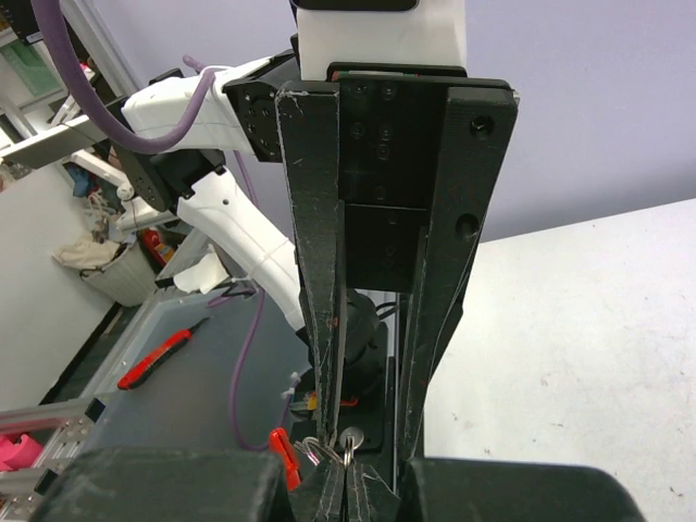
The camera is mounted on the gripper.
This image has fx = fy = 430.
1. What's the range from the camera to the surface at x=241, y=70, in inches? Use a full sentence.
In this image, the depth of the surface at x=241, y=70 is roughly 11.5 in.
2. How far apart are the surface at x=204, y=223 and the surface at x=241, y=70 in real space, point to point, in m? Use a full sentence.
Measured in 3D, the distance from the surface at x=204, y=223 to the surface at x=241, y=70 is 0.208 m.
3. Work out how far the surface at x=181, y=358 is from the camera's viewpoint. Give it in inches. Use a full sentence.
The camera sees the surface at x=181, y=358 at a depth of 28.7 in.
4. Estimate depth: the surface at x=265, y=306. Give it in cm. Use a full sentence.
The surface at x=265, y=306 sits 76.0 cm from the camera.
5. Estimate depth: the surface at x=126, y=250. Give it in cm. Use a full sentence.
The surface at x=126, y=250 has a depth from the camera of 221.0 cm.
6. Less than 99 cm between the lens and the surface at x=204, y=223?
yes
